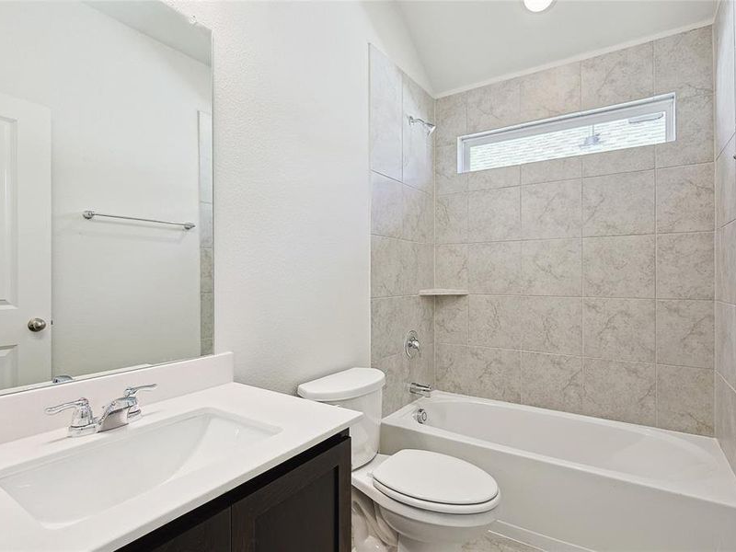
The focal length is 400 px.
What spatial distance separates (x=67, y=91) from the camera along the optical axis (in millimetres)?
993

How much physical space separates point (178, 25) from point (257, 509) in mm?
1336

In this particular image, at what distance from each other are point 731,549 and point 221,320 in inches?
76.2

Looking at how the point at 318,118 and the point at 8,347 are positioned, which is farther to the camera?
the point at 318,118

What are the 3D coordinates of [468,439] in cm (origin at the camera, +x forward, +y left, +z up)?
(195, -50, -80)

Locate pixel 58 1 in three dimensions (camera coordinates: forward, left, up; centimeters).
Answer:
(98, 75, 66)

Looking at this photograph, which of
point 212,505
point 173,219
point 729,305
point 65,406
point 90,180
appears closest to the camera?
point 212,505

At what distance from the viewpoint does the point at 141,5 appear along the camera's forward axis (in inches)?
45.1

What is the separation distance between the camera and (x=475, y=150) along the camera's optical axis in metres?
2.71

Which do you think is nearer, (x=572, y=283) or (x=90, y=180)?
(x=90, y=180)

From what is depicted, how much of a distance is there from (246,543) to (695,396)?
2275mm

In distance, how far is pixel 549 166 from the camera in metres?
2.36

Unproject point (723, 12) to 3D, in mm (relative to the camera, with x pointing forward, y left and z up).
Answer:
(1727, -1566, 1159)

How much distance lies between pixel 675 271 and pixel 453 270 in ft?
3.99

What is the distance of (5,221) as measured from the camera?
2.89 feet

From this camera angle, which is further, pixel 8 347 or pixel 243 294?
pixel 243 294

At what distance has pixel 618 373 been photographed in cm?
218

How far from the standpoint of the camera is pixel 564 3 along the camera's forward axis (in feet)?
6.98

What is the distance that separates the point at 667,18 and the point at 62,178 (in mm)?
2710

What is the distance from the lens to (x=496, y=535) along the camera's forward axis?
6.06ft

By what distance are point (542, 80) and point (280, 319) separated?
7.00 feet

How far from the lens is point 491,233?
2.56 m

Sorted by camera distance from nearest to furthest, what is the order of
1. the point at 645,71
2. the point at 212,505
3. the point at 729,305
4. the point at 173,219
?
the point at 212,505, the point at 173,219, the point at 729,305, the point at 645,71
